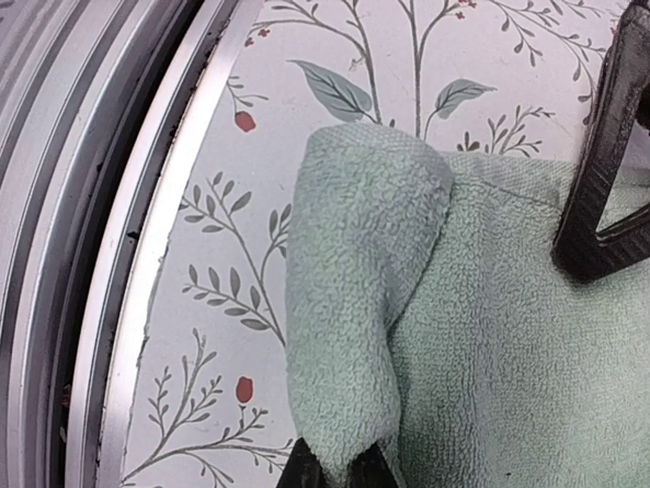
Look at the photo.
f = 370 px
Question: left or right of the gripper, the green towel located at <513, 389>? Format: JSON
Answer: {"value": "right"}

